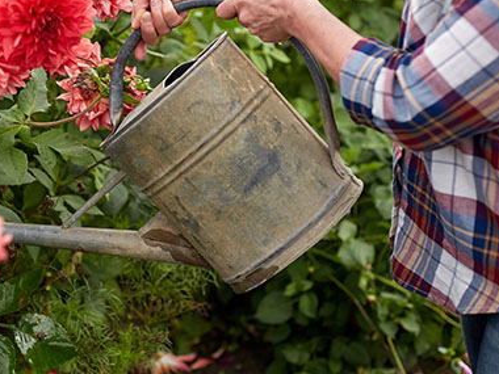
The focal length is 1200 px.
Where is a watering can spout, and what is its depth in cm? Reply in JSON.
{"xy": [113, 240], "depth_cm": 135.1}
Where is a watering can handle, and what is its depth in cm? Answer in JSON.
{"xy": [209, 4], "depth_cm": 135.1}
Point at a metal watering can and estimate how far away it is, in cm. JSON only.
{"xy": [218, 169], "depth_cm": 129.6}
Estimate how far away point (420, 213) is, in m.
1.438
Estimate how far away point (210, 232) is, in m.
1.331
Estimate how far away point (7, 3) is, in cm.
123.2
